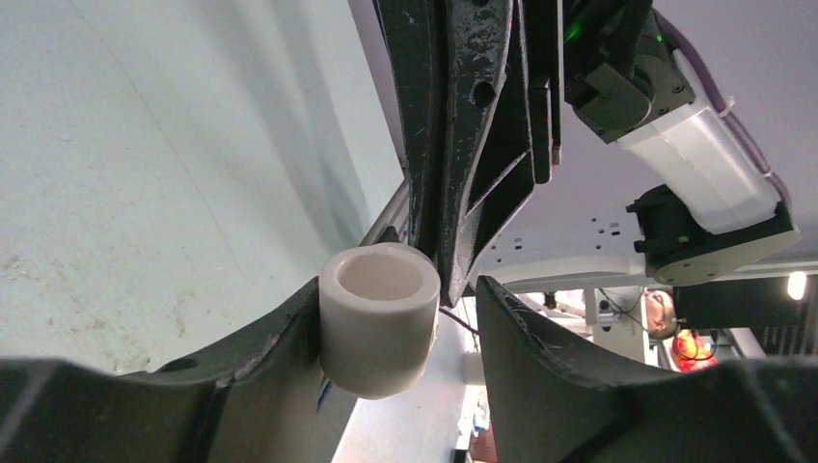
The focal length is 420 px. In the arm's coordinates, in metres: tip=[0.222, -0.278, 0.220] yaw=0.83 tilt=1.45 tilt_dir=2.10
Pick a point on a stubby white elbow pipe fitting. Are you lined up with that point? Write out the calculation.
Stubby white elbow pipe fitting: pixel (379, 280)
Spot straight below the gripper: (48, 320)
Gap right in the picture: about -0.026 m, after correcting for the viewing angle (in raw pixels, the point is right of the landing spot)
Gap up in the picture: about -0.006 m, after correcting for the viewing angle (in raw pixels, the point is above the landing spot)
Picture right, in the arm's axes = (cos(yaw), sin(yaw)) = (cos(0.83), sin(0.83)) = (0.675, 0.738)
Picture up, in the arm's axes = (-sin(yaw), cos(yaw)) = (-0.738, 0.675)
Move = gap right * picture right + gap up * picture up = -0.026 * (0.675, 0.738) + (-0.006) * (-0.738, 0.675) = (-0.013, -0.023) m
Target = tip + move = (0.222, -0.278) + (-0.013, -0.023) = (0.209, -0.301) m
Distance to move = sqrt((-0.013)^2 + (-0.023)^2) = 0.026 m
Lined up (within 0.02 m)? 0.026 >= 0.02, so no
